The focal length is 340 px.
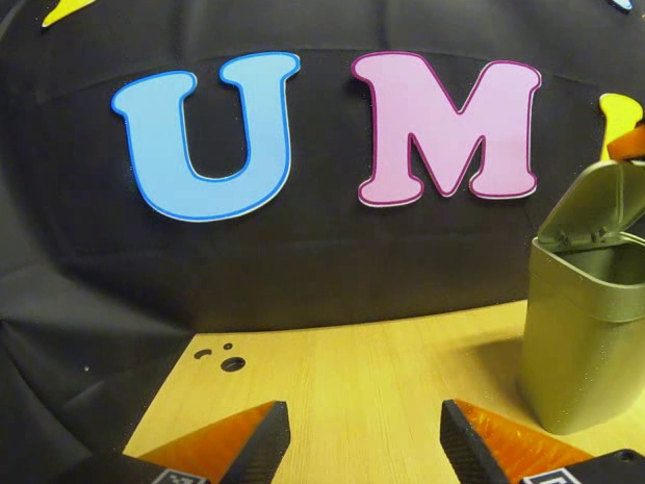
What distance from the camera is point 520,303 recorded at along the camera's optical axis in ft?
2.252

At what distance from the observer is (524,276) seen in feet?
2.086

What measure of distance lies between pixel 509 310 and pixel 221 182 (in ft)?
2.266

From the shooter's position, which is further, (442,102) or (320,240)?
(320,240)

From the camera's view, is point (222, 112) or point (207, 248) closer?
point (222, 112)

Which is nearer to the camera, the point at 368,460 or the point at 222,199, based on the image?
the point at 368,460

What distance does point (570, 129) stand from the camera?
500mm

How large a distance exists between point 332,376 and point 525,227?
1.672 ft

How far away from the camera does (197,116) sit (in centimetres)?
49.1

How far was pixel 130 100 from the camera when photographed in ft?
1.512

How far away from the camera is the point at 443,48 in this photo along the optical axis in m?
0.463

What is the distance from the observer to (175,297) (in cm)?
64.7

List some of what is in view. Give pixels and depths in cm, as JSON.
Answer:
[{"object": "light wooden table", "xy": [368, 374], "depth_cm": 55.2}, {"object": "green garbage bin", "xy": [596, 332], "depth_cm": 25.3}]

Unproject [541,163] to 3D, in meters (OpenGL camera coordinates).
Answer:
(0.422, 0.182, -0.533)

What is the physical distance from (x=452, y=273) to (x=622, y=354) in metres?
0.409

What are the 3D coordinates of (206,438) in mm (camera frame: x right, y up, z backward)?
(-49, -87, -105)

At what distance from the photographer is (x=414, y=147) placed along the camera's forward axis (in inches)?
21.19

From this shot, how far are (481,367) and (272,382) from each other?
387 millimetres
